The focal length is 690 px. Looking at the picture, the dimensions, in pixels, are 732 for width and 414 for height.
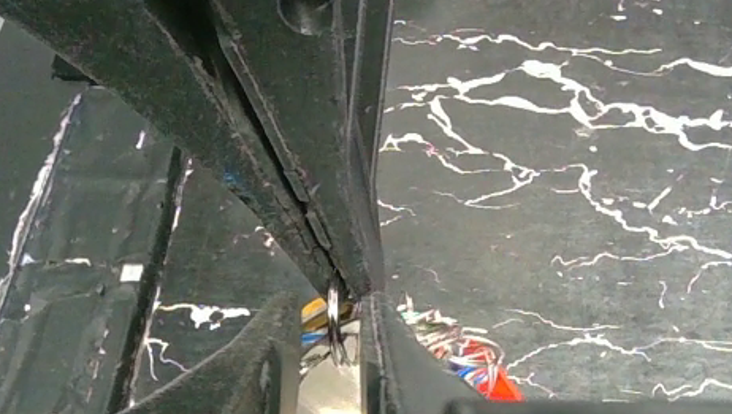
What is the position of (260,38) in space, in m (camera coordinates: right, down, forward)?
(-0.016, -0.025, 0.104)

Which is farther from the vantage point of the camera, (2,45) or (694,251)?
(2,45)

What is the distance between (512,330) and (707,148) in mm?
148

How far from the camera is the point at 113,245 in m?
0.34

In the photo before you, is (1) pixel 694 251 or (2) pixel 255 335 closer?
(2) pixel 255 335

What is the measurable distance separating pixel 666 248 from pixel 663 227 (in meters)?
0.01

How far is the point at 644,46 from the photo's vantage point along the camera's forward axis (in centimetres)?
39.0

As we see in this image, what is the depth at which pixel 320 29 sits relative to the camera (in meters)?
0.10

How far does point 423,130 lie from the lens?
0.36 meters

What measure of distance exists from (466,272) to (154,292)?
0.480ft

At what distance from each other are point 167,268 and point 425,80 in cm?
17.0

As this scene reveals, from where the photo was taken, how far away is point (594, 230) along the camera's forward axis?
1.079 feet

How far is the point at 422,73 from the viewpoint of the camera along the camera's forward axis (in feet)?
1.26

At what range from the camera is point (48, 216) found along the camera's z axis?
343 mm

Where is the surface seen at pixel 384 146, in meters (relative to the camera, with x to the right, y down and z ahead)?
(0.009, -0.031, 0.359)

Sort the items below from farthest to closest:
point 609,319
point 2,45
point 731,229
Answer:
point 2,45 > point 731,229 > point 609,319

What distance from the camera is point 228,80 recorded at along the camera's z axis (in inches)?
4.46

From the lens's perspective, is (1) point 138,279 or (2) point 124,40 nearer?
(2) point 124,40

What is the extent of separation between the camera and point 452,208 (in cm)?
33.8

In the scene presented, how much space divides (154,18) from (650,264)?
0.28 m

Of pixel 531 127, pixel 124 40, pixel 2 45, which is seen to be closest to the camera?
pixel 124 40

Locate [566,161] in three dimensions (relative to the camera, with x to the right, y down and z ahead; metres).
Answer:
(0.102, -0.023, 0.351)
